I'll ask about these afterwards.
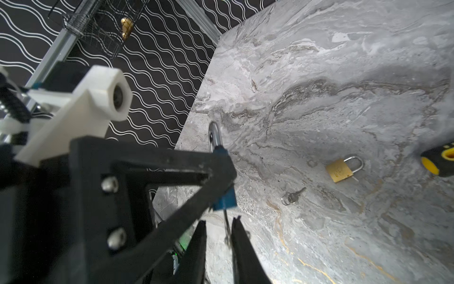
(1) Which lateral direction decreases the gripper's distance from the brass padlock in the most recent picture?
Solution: right
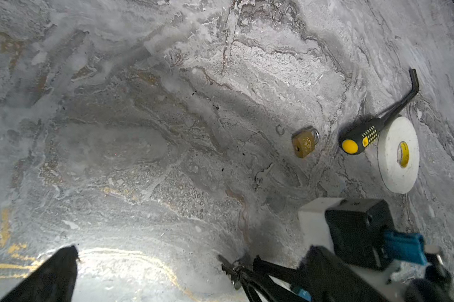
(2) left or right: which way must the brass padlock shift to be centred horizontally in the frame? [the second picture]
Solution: left
